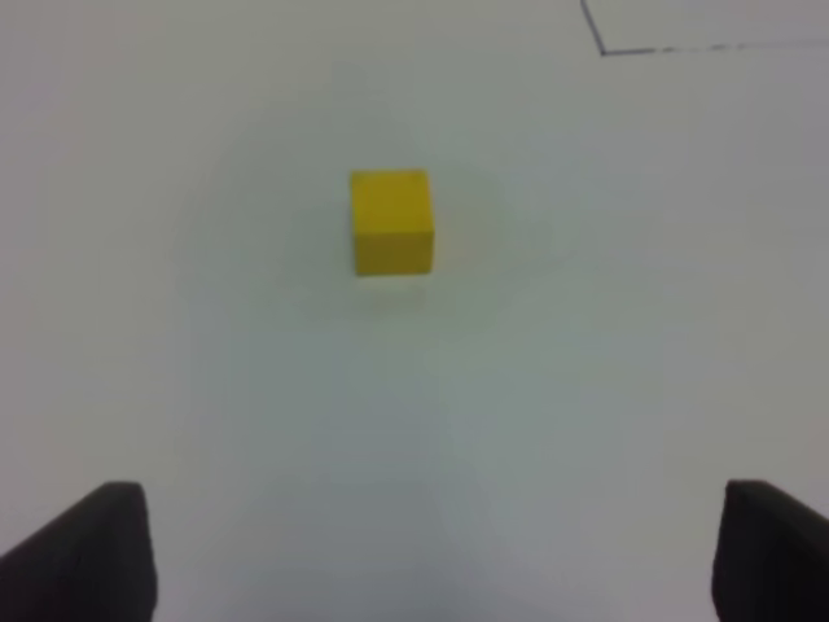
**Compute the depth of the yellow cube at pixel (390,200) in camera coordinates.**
14.8 in

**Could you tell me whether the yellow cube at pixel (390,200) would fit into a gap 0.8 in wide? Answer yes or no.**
no

